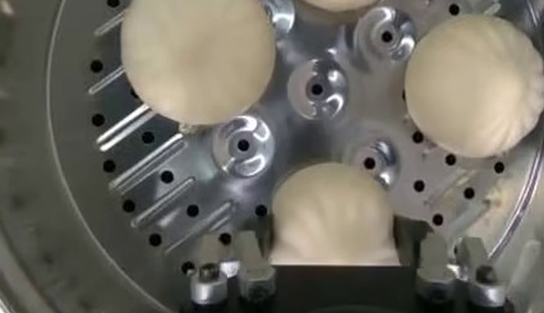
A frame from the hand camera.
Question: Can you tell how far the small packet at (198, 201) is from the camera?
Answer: Not in frame

